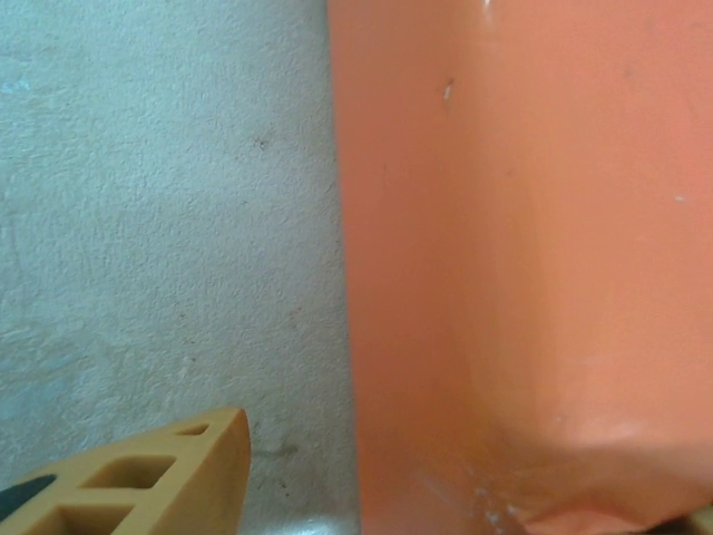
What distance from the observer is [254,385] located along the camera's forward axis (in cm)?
10.9

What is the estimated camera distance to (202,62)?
112 millimetres

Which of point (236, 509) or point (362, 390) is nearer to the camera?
point (236, 509)

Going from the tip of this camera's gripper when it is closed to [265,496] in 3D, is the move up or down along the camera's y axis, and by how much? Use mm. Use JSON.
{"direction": "down", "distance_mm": 23}

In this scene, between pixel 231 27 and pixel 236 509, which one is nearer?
pixel 236 509

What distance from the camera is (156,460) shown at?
0.235 feet

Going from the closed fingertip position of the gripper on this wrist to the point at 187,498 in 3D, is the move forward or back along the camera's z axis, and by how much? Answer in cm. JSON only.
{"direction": "back", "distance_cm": 3.2}

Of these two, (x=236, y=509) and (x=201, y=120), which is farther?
(x=201, y=120)

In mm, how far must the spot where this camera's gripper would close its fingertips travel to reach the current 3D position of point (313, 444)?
24

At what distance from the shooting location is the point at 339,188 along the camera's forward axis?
0.12 metres

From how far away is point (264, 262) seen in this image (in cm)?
11.2

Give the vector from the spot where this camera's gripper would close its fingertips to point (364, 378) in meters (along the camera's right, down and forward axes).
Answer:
(0.002, -0.007, 0.011)

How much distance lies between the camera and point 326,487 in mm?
111

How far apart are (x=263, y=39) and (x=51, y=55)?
0.05 metres

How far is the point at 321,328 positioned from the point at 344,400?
2.0 centimetres

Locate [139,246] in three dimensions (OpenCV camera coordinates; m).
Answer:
(-0.051, -0.004, 0.104)

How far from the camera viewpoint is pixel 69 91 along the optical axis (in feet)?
0.34

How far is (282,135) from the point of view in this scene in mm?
116

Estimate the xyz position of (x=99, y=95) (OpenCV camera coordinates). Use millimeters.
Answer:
(-62, -41, 105)

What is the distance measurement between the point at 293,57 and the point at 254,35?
12 millimetres

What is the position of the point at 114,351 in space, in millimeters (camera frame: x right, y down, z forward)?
(-56, 20, 101)

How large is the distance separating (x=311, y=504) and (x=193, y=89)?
110 mm

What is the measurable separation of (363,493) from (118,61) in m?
0.12

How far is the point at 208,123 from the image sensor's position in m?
0.11

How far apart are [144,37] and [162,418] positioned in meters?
0.10
